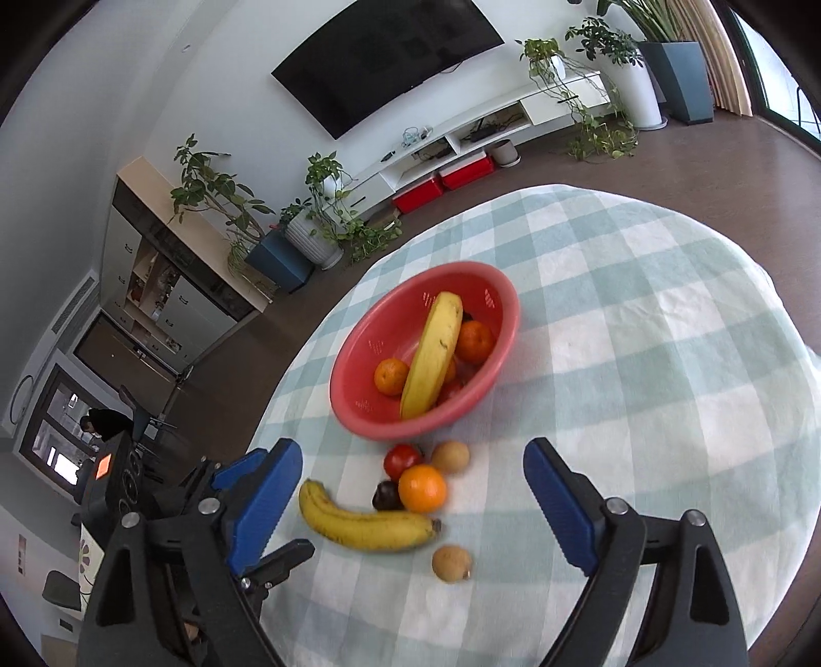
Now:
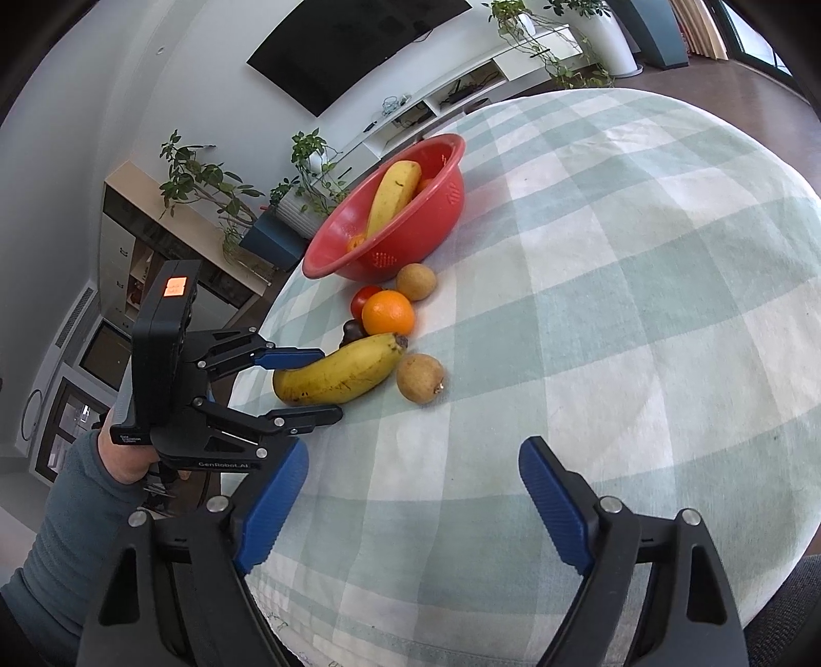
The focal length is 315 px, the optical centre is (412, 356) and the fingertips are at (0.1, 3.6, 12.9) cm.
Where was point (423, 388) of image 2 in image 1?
[454, 578]
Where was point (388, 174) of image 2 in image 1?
[433, 327]
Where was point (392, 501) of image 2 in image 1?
[420, 639]
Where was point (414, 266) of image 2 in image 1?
[451, 446]
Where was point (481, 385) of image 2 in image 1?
[500, 575]
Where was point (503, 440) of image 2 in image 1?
[510, 621]
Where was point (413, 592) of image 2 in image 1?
out of view
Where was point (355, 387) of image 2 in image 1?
[390, 550]
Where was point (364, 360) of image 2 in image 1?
[403, 538]
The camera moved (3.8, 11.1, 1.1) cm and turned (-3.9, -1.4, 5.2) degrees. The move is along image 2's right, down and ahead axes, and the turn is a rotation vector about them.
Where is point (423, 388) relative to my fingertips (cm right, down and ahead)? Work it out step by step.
In image 1: (454, 578)
Lens distortion: too large to triangulate
Depth: about 16.1 cm
Right of the camera = (x - centre x) * depth / focal length = (423 - 412) * 16.1 / 315 = 0.6 cm
Down from the camera = (y - centre y) * depth / focal length = (388 - 356) * 16.1 / 315 = 1.6 cm
Offset = (right, down, depth) - fingertips = (0.6, 1.6, 16.1) - (0.1, 3.6, 12.9) = (0.5, -2.0, 3.2) cm
If I closed now, would that point be between the fingertips? no
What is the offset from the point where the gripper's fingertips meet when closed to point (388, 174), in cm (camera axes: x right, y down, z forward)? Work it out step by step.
In image 1: (433, 327)
Lens distortion: too large to triangulate
Depth: about 23.5 cm
Right of the camera: about -2.0 cm
Down from the camera: about -15.5 cm
Offset = (right, down, depth) - fingertips = (-2.0, -15.5, 23.5) - (0.1, 3.6, 12.9) = (-2.1, -19.1, 10.6) cm
If I closed now, would that point be between the fingertips? no
